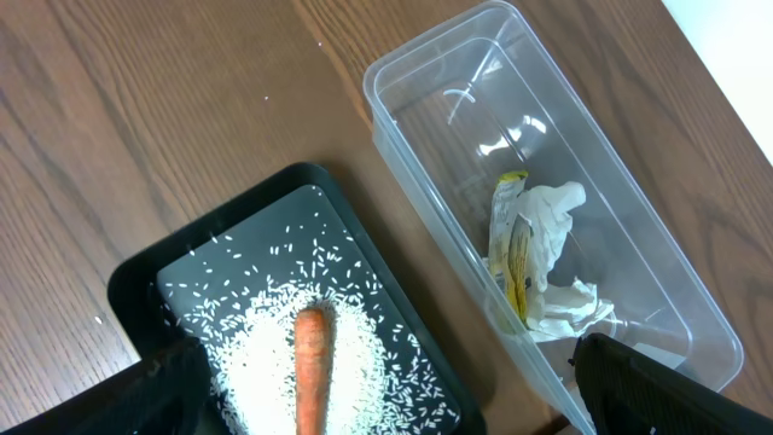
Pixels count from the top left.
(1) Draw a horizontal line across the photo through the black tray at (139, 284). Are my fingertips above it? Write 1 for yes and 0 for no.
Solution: 0.
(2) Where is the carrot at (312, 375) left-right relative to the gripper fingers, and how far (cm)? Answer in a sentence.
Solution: Lining my fingers up with the carrot at (312, 375) takes a sideways move of 6.1 centimeters left.
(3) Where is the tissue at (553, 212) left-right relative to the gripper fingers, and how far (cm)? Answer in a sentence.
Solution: Lining my fingers up with the tissue at (553, 212) takes a sideways move of 13.7 centimeters right.
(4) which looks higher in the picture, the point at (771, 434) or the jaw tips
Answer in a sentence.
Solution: In the picture, the jaw tips appear higher than the point at (771, 434).
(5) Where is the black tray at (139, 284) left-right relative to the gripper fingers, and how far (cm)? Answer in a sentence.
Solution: Lining my fingers up with the black tray at (139, 284) takes a sideways move of 20.1 centimeters left.
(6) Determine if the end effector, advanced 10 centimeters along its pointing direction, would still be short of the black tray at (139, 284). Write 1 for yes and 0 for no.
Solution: 1
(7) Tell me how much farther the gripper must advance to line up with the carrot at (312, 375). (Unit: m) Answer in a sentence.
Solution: Looking down the gripper's axis, the fingertips are behind the carrot at (312, 375) by 0.155 meters.
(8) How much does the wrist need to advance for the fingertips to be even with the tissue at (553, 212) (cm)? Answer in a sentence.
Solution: For the fingertips to be even with the tissue at (553, 212), the arm must advance 22.4 centimeters.
